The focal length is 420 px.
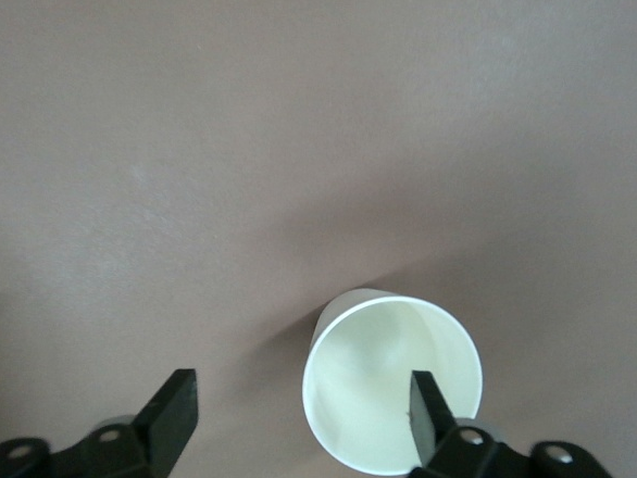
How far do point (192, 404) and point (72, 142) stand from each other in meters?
0.17

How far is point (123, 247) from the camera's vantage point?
0.805 feet

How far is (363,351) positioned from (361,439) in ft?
0.21

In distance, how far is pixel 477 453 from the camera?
0.331 ft

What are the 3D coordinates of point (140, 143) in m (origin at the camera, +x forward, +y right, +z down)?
(0.244, -0.102, -0.055)

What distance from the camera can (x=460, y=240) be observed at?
0.26m

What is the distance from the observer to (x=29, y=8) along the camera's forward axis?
0.778 ft

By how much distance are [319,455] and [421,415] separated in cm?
15.0

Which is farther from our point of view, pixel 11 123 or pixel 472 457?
pixel 11 123

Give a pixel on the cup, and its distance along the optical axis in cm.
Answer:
(381, 407), 22.5 cm

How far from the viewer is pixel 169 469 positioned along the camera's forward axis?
0.13 meters

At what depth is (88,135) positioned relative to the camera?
242mm

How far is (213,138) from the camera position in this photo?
24.6cm

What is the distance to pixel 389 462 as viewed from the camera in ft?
0.59

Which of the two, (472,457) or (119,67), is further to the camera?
(119,67)

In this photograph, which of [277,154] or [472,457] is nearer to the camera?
[472,457]

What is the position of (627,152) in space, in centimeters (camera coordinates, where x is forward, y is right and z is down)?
(26.2, 19.8, -5.5)

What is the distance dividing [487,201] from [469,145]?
0.04 metres
